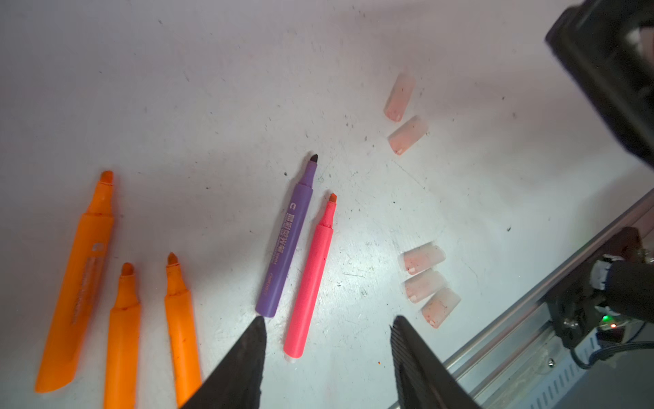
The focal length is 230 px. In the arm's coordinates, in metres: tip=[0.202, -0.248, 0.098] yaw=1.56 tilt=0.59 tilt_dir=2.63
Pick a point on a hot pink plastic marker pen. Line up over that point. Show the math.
Hot pink plastic marker pen: at (303, 311)
Going straight down, the gripper lands at: (291, 274)
Gap right in the picture ≈ 0.007 m
Gap up in the picture ≈ -0.024 m
Picture right, in the arm's axes = (cos(yaw), sin(yaw)) = (cos(1.56), sin(1.56)) = (0.011, 1.000)
Picture up, in the arm's axes = (-sin(yaw), cos(yaw)) = (-1.000, 0.011)
Move = gap right · picture right + gap up · picture up = 0.007 · (0.011, 1.000) + (-0.024) · (-1.000, 0.011) = (0.024, 0.007) m
Goal = tip + move = (0.202, -0.248) + (0.024, 0.007) = (0.226, -0.241) m
Length of the move = √(0.024² + 0.007²) = 0.025 m
Already lined up (within 0.02 m)? 0.025 ≥ 0.02, so no
